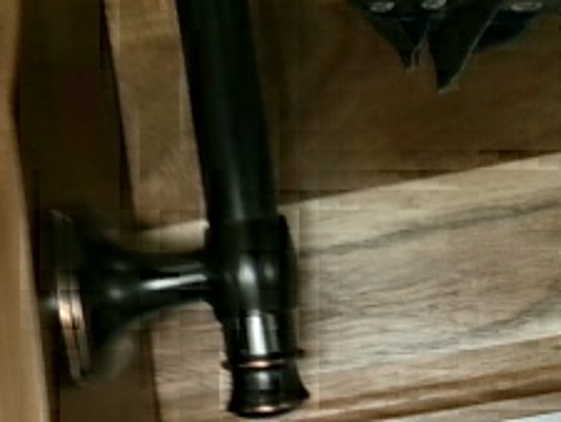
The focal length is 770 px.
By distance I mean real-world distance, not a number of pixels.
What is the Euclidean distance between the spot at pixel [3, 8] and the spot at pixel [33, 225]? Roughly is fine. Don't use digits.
Six centimetres.
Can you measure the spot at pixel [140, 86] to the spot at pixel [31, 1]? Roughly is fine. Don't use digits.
Eight centimetres.
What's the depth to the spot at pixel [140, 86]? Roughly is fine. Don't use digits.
Thirty centimetres.
